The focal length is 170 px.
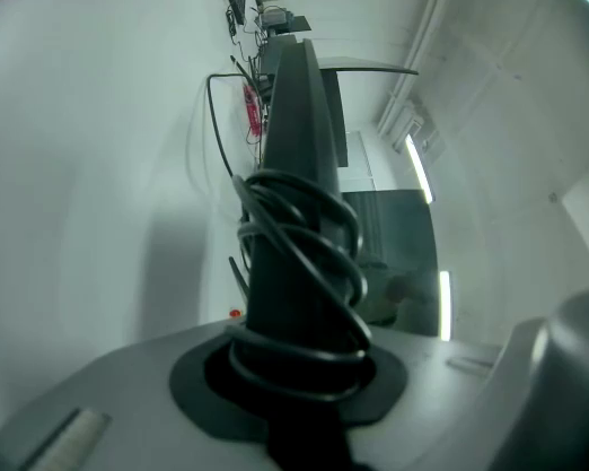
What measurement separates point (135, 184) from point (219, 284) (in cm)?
20.8

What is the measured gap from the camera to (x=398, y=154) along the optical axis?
127.78 inches

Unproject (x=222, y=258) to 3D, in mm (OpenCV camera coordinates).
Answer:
(-133, 43, 300)

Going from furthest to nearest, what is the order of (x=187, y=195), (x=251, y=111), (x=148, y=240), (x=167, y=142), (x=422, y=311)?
1. (x=251, y=111)
2. (x=422, y=311)
3. (x=187, y=195)
4. (x=167, y=142)
5. (x=148, y=240)

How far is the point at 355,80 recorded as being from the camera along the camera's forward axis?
233.8cm

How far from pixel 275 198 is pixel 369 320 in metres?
0.379

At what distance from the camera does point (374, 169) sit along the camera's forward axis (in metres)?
3.194

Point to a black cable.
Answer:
(311,259)

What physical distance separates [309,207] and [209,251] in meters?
0.226

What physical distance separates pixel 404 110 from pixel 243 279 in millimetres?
4026

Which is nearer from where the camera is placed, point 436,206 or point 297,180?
point 297,180

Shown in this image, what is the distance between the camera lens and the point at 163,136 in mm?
148

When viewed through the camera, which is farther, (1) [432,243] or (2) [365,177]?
(2) [365,177]

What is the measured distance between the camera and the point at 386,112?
2.776 metres

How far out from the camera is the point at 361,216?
0.387m

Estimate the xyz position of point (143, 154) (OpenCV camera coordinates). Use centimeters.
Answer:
(-15.0, -8.2, 12.4)

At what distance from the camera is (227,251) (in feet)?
1.057

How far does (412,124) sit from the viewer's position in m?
2.539
